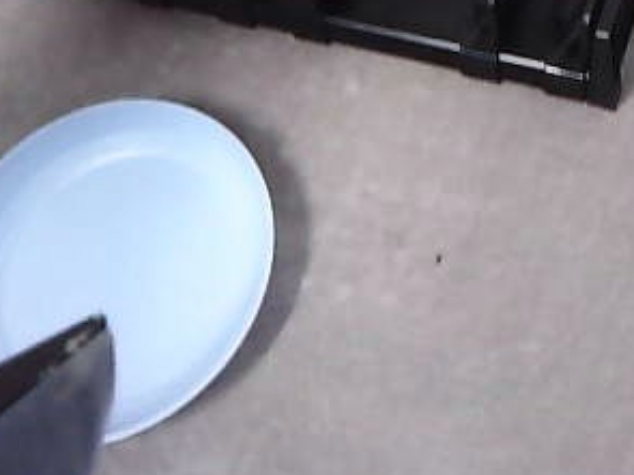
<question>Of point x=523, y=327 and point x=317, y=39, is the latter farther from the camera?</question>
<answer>yes</answer>
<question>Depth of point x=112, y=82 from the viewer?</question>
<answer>In this image, the depth of point x=112, y=82 is roughly 630 mm.</answer>
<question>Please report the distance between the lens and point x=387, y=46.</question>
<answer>Point x=387, y=46 is at a depth of 566 mm.</answer>
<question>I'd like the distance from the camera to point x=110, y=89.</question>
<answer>The scene depth at point x=110, y=89 is 629 mm.</answer>
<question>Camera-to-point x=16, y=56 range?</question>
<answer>The distance between the lens and point x=16, y=56 is 660 mm.</answer>
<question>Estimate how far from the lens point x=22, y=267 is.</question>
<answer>The distance from the camera to point x=22, y=267 comes out to 593 mm.</answer>
